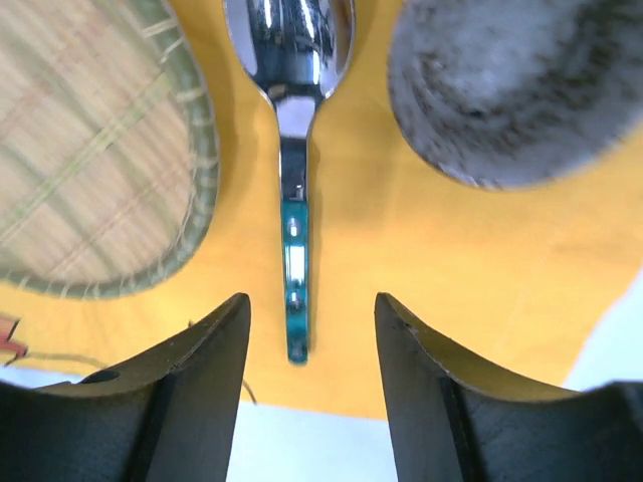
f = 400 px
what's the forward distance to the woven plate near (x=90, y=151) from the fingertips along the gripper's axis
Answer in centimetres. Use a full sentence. The gripper's remaining advance to be level with the woven plate near (x=90, y=151) is 5.8 cm.
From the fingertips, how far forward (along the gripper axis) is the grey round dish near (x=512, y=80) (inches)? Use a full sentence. The along-axis distance from the fingertips to the grey round dish near (x=512, y=80) works out to 1.7 in.
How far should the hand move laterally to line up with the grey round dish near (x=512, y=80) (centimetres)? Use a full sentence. In the left-right direction, the grey round dish near (x=512, y=80) is displaced from the claw by 6.7 cm right.
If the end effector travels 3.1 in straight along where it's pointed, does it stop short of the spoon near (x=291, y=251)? no
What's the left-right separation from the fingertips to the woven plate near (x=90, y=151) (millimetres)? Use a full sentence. The side offset from the fingertips to the woven plate near (x=90, y=151) works out to 95 mm left.
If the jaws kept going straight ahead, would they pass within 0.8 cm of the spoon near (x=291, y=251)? no
